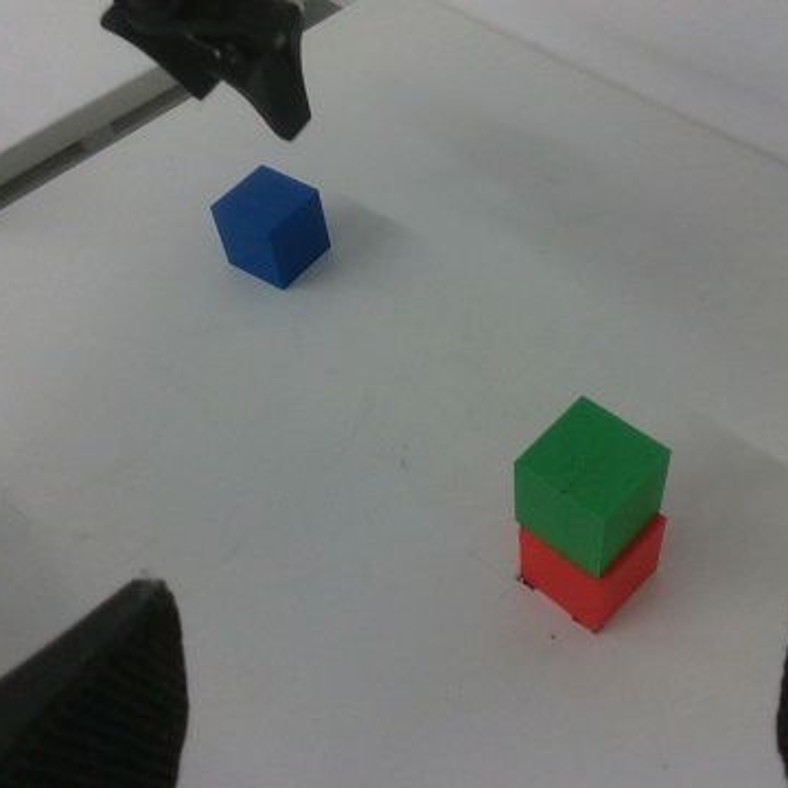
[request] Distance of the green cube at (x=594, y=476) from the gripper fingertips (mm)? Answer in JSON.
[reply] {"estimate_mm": 307}
